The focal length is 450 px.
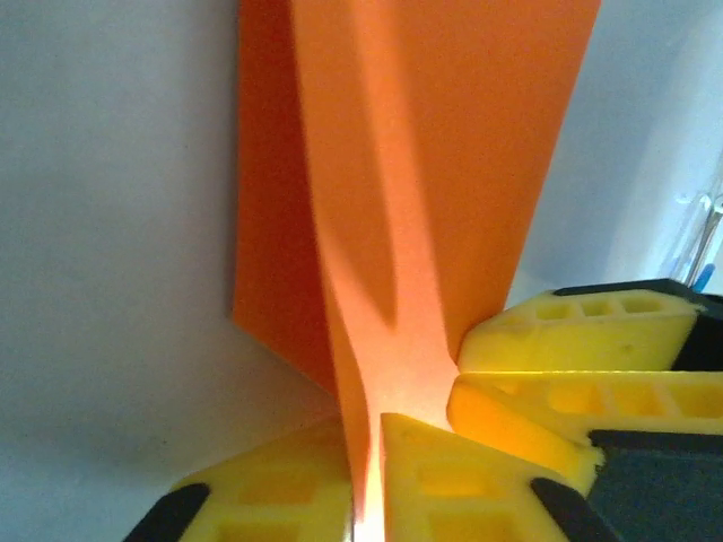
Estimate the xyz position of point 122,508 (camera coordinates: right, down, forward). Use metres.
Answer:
(-0.039, 0.039, 0.071)

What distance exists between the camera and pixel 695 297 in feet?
0.423

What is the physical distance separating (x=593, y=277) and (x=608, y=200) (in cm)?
4.2

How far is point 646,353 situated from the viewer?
12.5cm

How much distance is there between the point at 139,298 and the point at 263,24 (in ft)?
0.130

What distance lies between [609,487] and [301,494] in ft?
0.201

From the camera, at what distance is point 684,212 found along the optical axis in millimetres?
299

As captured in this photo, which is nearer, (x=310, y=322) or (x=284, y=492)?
(x=284, y=492)

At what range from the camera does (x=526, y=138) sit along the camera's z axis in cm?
11.4

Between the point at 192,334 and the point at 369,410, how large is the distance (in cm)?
5.6

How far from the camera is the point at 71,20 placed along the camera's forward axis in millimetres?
45

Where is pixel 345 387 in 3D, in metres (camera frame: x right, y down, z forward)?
(-0.004, 0.025, 0.095)

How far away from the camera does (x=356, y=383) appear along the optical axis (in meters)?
0.100

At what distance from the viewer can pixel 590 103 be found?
0.442 ft

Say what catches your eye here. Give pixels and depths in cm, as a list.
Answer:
- bright orange sheet [429,169]: 9.1 cm
- white bench [102,226]: 5.4 cm

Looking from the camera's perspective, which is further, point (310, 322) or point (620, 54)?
point (620, 54)

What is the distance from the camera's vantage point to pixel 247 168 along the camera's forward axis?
0.063 metres

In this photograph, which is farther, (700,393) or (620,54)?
(620,54)
